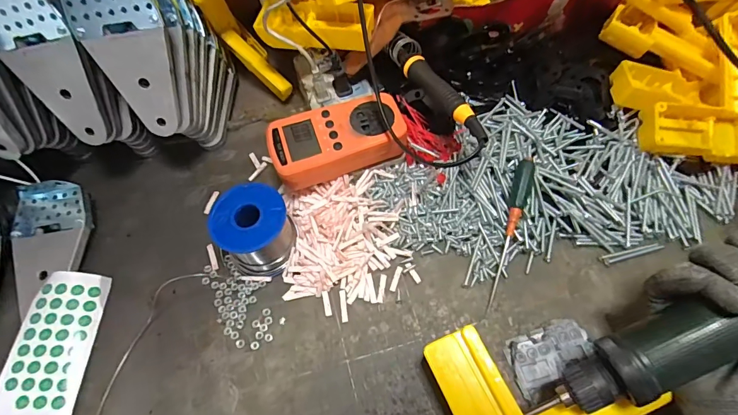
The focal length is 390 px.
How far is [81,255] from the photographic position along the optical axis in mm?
377

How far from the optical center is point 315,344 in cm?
34.0

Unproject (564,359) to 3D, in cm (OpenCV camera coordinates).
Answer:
(16.1, 12.5, 32.0)

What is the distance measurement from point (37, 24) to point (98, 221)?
0.619 ft

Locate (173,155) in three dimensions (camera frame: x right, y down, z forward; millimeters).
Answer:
(-223, -59, 445)

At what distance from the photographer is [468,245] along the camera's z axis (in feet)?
1.222

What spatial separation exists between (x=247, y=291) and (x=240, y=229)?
2.71 inches

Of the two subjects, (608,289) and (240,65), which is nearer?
(608,289)

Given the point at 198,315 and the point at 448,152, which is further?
the point at 448,152

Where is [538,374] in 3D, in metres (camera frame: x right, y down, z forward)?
(0.138, 0.136, 0.316)

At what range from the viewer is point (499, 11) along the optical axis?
43.4 centimetres

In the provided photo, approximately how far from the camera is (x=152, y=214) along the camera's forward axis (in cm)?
41.4

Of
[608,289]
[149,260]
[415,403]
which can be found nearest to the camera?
[415,403]

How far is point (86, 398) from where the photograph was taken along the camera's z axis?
32.1 cm

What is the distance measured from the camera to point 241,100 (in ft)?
1.588

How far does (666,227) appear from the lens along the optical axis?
36.5 centimetres

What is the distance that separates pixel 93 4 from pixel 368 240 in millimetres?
297

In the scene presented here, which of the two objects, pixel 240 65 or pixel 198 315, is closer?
pixel 198 315

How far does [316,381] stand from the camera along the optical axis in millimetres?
327

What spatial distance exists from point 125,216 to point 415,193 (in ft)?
1.003

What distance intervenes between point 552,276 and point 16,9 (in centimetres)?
49.8

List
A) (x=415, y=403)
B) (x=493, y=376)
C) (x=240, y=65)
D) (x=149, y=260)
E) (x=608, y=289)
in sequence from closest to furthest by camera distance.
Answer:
(x=493, y=376), (x=415, y=403), (x=608, y=289), (x=149, y=260), (x=240, y=65)

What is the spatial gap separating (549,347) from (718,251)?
0.459 ft
